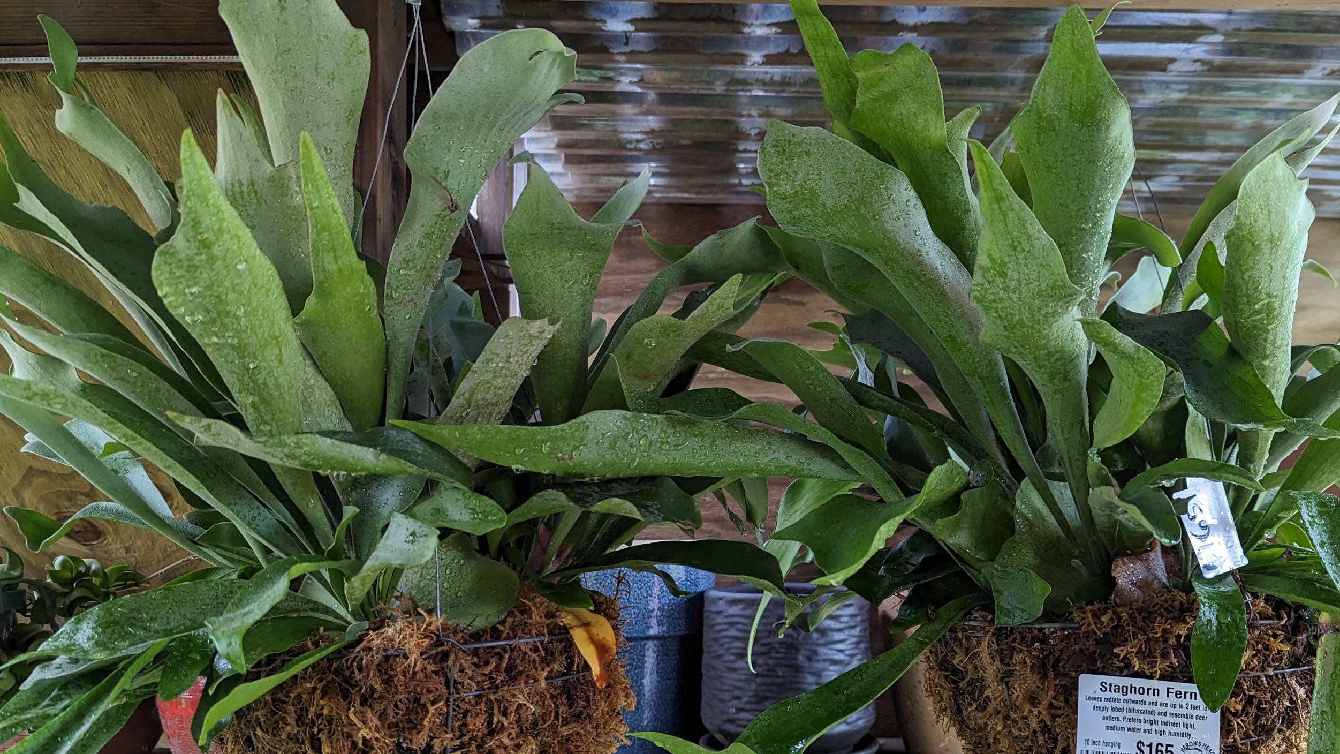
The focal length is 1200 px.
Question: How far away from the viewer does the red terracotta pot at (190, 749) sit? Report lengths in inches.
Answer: Roughly 50.3 in.

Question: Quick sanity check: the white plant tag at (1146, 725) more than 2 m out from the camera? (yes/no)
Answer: No.

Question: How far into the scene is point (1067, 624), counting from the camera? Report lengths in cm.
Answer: Roughly 87.7 cm.

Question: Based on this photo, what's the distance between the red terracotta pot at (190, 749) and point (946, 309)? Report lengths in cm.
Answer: Roughly 93.8 cm.

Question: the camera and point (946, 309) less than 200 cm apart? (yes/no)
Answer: Yes.

